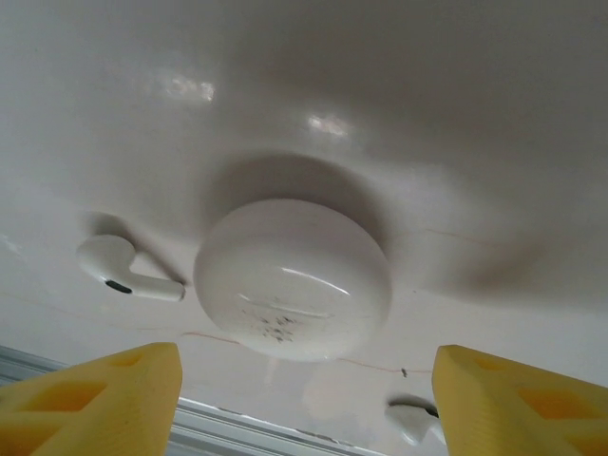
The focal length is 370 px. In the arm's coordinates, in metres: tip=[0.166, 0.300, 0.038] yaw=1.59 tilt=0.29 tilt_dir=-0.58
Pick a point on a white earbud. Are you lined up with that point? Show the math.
White earbud: pixel (106, 256)
Going straight down, the gripper lands at: (308, 353)
Gap right in the image ≈ -0.060 m
Gap up in the image ≈ 0.013 m
Image right, in the arm's axes = (cos(yaw), sin(yaw)) = (cos(1.59), sin(1.59)) = (-0.019, 1.000)
Image up, in the arm's axes = (-sin(yaw), cos(yaw)) = (-1.000, -0.019)
Move = gap right × image right + gap up × image up = -0.060 × (-0.019, 1.000) + 0.013 × (-1.000, -0.019) = (-0.012, -0.060) m
New position = tip + move = (0.166, 0.300) + (-0.012, -0.060) = (0.154, 0.240) m
Distance to move = √((-0.012)² + (-0.060)²) = 0.061 m
Lined up (within 0.02 m)? 0.061 ≥ 0.02, so no
